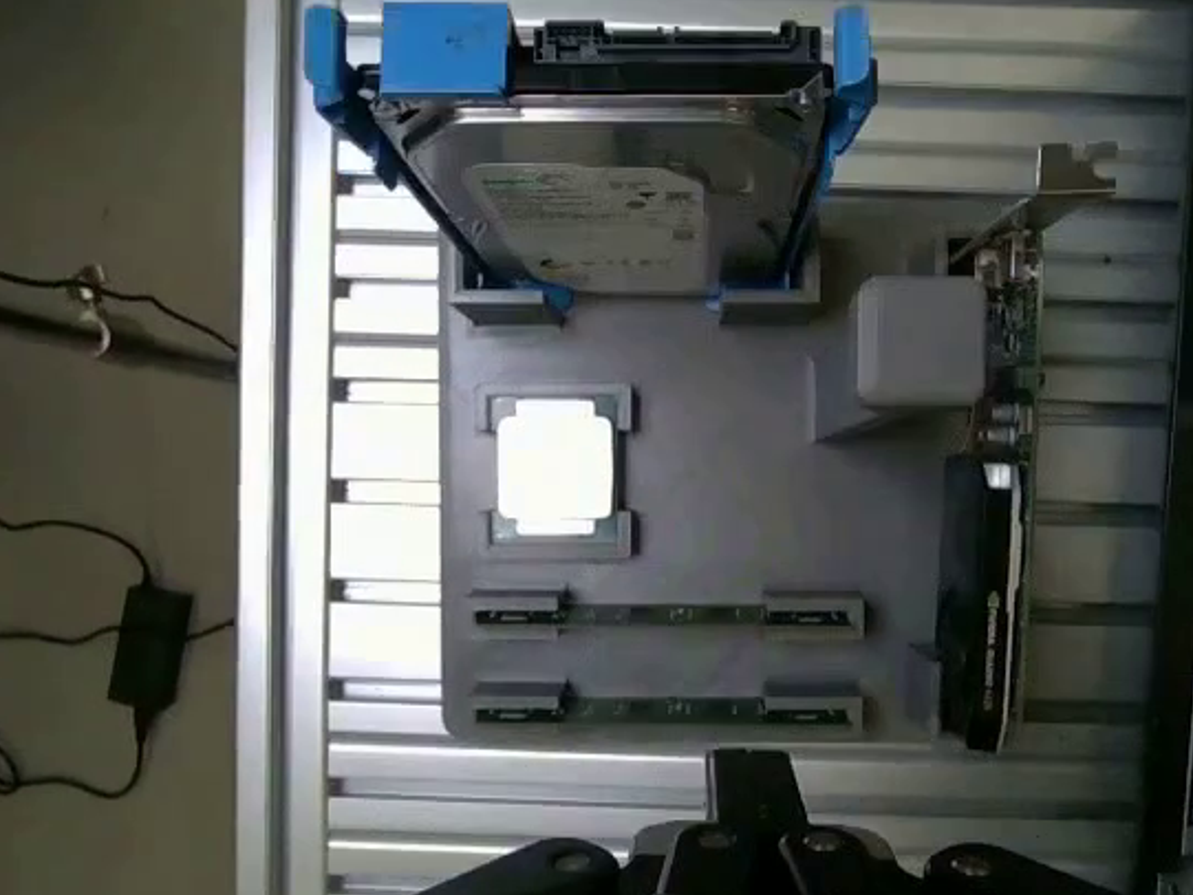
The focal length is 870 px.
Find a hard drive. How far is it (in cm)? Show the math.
Location: (587, 157)
Endpoints: (363, 147), (839, 152)
Span in the image = √((839 - 363)² + (152 - 147)²) = 476 px
True span ≈ 11.1 cm
Depth = focal length × true span / span in the image = 870 × 11.1 / 476 = 20.3 cm
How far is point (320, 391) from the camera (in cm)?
34.3
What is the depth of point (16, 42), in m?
1.202
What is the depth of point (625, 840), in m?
0.347
